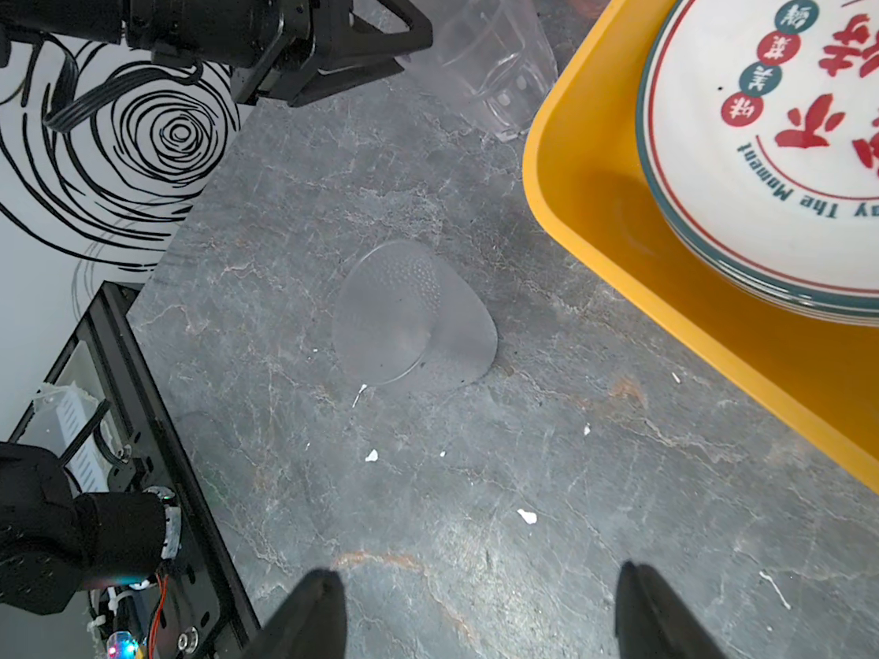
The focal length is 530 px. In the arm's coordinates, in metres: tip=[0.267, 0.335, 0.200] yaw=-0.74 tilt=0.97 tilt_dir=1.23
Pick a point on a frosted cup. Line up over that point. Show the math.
Frosted cup: at (413, 318)
Going straight down, the gripper lands at: (674, 548)
Error right in the image ≈ -0.095 m
Error up in the image ≈ 0.099 m
Image right, in the arm's axes = (cos(yaw), sin(yaw)) = (cos(-0.74), sin(-0.74)) = (0.738, -0.674)
Image up, in the arm's axes = (-sin(yaw), cos(yaw)) = (0.674, 0.738)
Move = error right × image right + error up × image up = -0.095 × (0.738, -0.674) + 0.099 × (0.674, 0.738) = (-0.003, 0.137) m
Goal = tip + move = (0.267, 0.335) + (-0.003, 0.137) = (0.264, 0.472) m
Length of the move = √((-0.003)² + 0.137²) = 0.137 m
Lined up before moving (within 0.02 m)? 0.137 ≥ 0.02, so no
